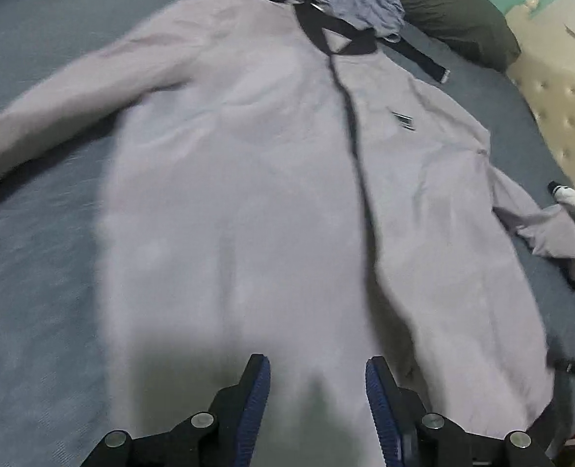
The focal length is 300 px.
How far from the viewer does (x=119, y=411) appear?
0.483ft

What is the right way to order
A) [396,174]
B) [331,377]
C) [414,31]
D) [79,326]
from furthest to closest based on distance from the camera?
[414,31] > [396,174] > [331,377] > [79,326]

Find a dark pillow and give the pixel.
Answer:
(453, 21)

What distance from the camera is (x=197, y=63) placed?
26.4 cm

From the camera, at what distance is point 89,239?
191 mm

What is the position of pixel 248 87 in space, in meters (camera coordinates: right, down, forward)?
(-0.045, -0.161, 0.303)

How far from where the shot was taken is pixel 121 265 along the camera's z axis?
0.19 metres

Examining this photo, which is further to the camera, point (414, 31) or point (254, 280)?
point (414, 31)

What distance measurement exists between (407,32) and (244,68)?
71.3 centimetres

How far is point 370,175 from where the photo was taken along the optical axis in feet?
1.00

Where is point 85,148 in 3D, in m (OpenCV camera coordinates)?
(-0.179, -0.083, 0.220)

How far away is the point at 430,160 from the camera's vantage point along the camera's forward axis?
0.36 metres

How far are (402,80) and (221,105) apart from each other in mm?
361

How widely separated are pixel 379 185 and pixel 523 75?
3.946ft

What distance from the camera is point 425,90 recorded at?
439mm

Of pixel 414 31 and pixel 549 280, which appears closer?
pixel 549 280

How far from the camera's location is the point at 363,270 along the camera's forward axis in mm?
254

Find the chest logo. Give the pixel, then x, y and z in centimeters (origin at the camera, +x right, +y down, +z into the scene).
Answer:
(403,119), at (15.1, -16.0, 37.3)

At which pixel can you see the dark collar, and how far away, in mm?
(329, 31), 456 mm
